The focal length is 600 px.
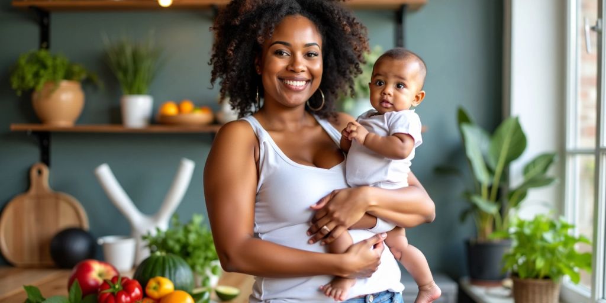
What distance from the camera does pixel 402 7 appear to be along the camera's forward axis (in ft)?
10.4

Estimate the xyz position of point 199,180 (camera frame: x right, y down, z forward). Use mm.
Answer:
(-585, 162, 3404)

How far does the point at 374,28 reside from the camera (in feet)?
10.9

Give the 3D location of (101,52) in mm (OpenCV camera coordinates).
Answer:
(-1144, -563, 3430)

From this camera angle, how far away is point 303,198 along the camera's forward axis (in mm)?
1351

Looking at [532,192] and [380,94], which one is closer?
[380,94]

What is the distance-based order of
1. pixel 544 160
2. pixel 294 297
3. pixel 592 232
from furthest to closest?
pixel 544 160 > pixel 592 232 > pixel 294 297

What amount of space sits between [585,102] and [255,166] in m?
2.02

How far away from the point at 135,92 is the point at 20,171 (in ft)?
2.81

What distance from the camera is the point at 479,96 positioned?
10.9ft

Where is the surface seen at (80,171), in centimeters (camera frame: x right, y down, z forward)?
(-127, 12, 346)

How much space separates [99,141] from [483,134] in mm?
2125

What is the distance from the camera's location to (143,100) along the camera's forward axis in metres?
3.25

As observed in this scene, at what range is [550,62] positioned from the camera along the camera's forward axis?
3078 millimetres

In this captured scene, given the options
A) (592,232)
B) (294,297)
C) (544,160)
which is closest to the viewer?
(294,297)

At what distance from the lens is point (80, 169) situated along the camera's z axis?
11.3ft

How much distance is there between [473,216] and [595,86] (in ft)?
3.10

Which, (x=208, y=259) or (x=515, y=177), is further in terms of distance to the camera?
(x=515, y=177)

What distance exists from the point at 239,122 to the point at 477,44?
7.34ft

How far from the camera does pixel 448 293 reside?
9.71 feet

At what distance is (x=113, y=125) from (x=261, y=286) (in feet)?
7.64

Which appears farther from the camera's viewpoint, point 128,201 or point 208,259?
point 128,201

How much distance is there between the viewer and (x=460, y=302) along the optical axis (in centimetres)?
334
